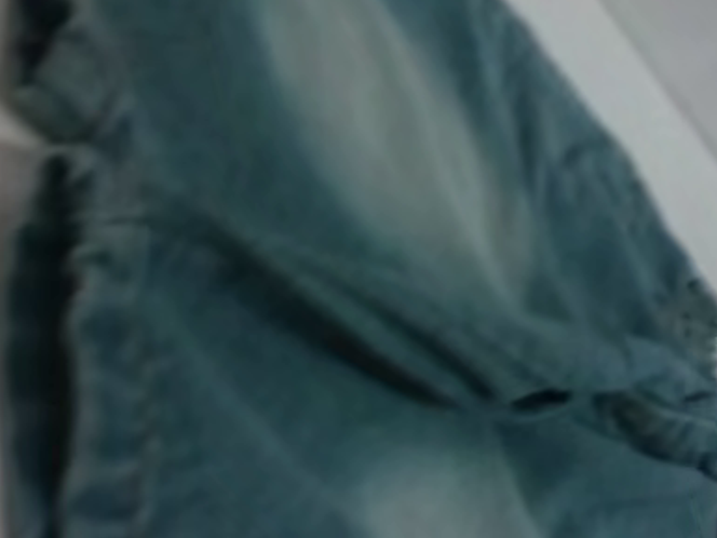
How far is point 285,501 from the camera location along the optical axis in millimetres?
233

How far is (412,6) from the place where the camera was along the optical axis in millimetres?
402

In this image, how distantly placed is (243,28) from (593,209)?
9.92 inches

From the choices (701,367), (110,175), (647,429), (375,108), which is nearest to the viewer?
(110,175)

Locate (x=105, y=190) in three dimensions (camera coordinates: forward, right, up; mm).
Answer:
(199, -45, 14)

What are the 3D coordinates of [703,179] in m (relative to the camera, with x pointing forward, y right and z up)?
(0.836, 0.247, 0.064)

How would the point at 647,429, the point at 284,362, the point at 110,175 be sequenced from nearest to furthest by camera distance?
the point at 110,175
the point at 284,362
the point at 647,429

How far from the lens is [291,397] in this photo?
0.867ft

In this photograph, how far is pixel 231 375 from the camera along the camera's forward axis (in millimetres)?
243

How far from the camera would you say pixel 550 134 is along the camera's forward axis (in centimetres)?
48.9

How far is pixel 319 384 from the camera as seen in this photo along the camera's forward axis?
27.7 centimetres

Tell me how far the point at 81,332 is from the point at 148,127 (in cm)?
6.4

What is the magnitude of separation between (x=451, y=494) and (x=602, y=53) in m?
0.407

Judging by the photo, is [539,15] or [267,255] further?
[539,15]

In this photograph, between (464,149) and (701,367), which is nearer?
(464,149)

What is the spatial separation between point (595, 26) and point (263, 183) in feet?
1.401

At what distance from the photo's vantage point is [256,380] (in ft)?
0.829

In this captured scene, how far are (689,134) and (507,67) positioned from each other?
1.337 ft

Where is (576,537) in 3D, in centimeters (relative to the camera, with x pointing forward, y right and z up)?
(39.6, 7.6, -9.4)

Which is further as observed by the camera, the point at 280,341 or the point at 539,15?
the point at 539,15

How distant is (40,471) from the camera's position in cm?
18.8

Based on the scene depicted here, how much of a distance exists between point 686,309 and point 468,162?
0.238 meters

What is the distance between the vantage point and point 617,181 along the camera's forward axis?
1.814 feet
